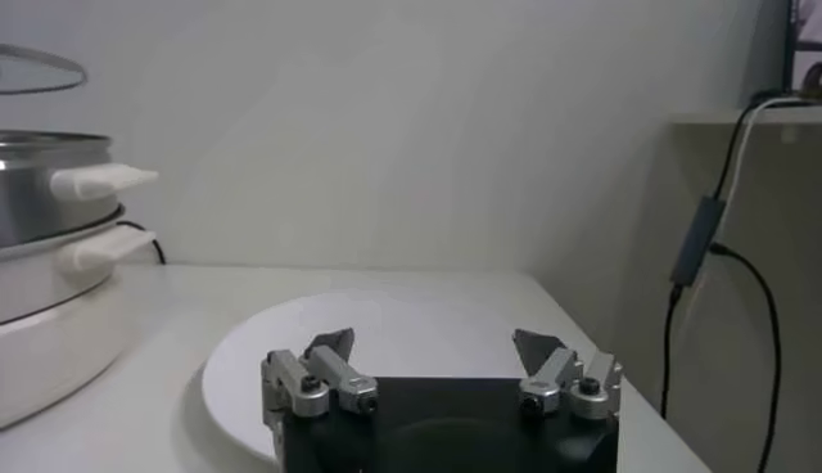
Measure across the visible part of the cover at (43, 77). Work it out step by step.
Actual size ≈ 5.7 cm
Edge pixels: (43, 52), (43, 91)
Size in pixels = 91 − 52 = 39 px
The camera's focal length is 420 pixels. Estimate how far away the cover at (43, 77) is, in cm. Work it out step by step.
Depth = focal length × actual size / size in pixels = 420 × 5.7 / 39 = 61.4 cm
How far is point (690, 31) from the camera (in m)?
0.654
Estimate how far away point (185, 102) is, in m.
0.642
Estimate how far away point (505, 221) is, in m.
0.720
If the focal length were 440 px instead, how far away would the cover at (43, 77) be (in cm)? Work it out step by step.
Depth = focal length × actual size / size in pixels = 440 × 5.7 / 39 = 64.3 cm
